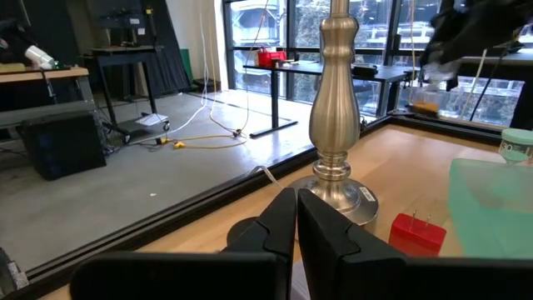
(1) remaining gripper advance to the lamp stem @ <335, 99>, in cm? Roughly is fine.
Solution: 20
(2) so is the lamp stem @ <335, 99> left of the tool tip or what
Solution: No.
